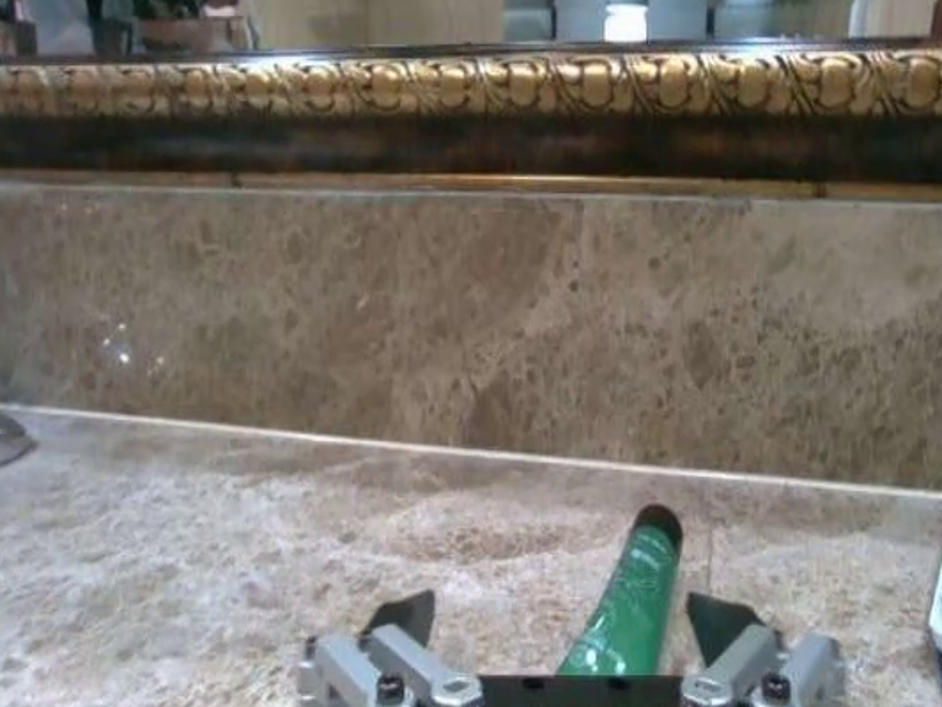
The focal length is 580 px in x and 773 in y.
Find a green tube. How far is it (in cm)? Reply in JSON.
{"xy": [631, 594], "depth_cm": 22.5}
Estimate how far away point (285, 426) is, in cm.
39.6
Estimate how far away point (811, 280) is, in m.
0.317
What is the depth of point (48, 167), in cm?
38.7
